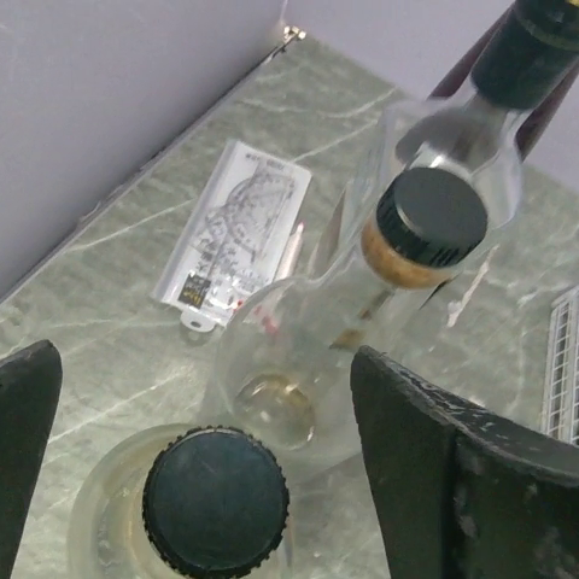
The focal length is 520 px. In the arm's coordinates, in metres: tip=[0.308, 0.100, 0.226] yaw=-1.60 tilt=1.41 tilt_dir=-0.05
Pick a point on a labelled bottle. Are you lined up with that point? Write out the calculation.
Labelled bottle: pixel (179, 513)
Going straight down, the gripper lands at: (164, 486)
Gap right in the image ≈ -0.007 m, after correcting for the viewing angle (in raw pixels, the point is right of the landing spot)
Gap up in the image ≈ -0.047 m
Image right, in the arm's axes = (cos(yaw), sin(yaw)) = (cos(-1.60), sin(-1.60)) = (-0.029, -1.000)
Image up, in the arm's axes = (-sin(yaw), cos(yaw)) = (1.000, -0.029)
Move = gap right × image right + gap up × image up = -0.007 × (-0.029, -1.000) + (-0.047) × (1.000, -0.029) = (-0.047, 0.008) m
New position = tip + move = (0.308, 0.100) + (-0.047, 0.008) = (0.261, 0.108) m
Distance to move = √((-0.047)² + 0.008²) = 0.048 m
Lined up (within 0.02 m)? 0.048 ≥ 0.02, so no
